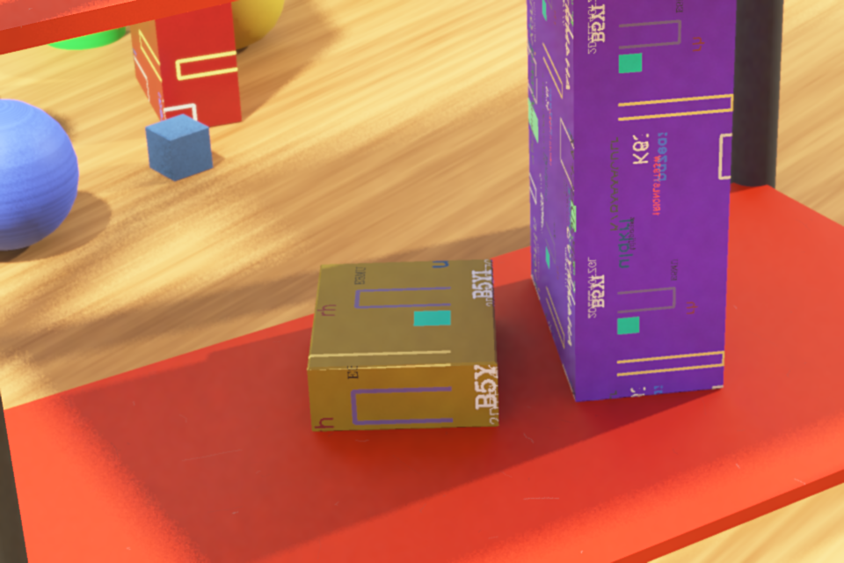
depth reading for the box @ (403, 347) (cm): 72.9
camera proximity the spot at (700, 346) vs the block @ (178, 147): spot at (700, 346)
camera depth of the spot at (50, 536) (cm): 67.9
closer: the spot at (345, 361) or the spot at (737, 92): spot at (345, 361)
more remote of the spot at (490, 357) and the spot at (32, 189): spot at (32, 189)
